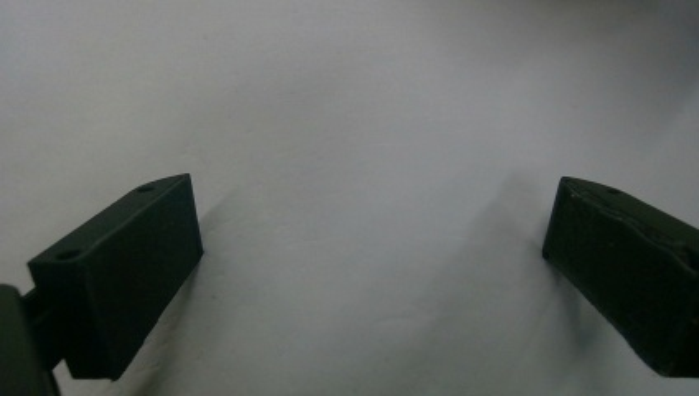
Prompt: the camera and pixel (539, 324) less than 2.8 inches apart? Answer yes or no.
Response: No

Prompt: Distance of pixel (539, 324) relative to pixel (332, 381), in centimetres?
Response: I'd say 5.5 centimetres.

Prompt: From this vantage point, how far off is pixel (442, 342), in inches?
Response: 3.5 inches or so.

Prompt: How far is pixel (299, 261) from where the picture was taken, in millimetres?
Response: Pixel (299, 261) sits about 96 millimetres away.

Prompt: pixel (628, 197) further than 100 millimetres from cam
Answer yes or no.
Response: No

